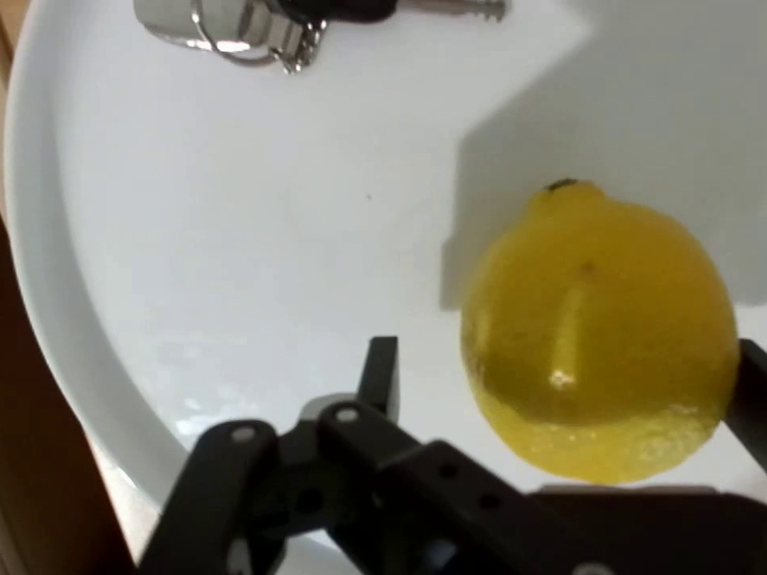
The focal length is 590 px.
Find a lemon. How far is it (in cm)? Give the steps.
Pixel: (602, 344)
Edge pixels: (545, 469), (656, 211)
Size in pixels = sqrt((656 - 545)^2 + (469 - 211)^2) = 281 px
Physical size ≈ 6.7 cm
Distance = focal length * physical size / size in pixels = 590 * 6.7 / 281 = 14.1 cm
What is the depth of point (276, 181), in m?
0.17
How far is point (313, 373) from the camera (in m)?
0.19
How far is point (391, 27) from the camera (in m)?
0.16
